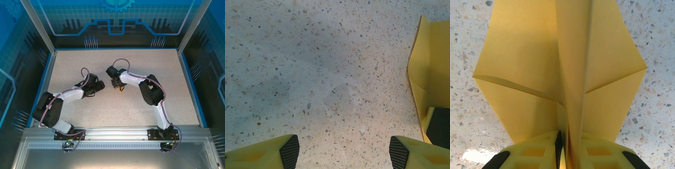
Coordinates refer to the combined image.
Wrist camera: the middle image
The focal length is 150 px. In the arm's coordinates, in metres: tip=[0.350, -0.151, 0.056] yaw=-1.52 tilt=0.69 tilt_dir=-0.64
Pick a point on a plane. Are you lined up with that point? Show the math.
Plane: at (441, 63)
Spot straight below the gripper: (320, 127)
Gap right in the picture ≈ 0.170 m
Gap up in the picture ≈ 0.076 m
Picture right, in the arm's axes = (cos(yaw), sin(yaw)) = (cos(-1.52), sin(-1.52)) = (0.051, -0.999)
Picture up, in the arm's axes = (-sin(yaw), cos(yaw)) = (0.999, 0.051)
Move = gap right * picture right + gap up * picture up = 0.170 * (0.051, -0.999) + 0.076 * (0.999, 0.051) = (0.085, -0.166) m
Goal = tip + move = (0.350, -0.151) + (0.085, -0.166) = (0.435, -0.317) m
Distance to move = sqrt(0.085^2 + (-0.166)^2) = 0.186 m
Lined up (within 0.02 m)? 0.186 >= 0.02, so no
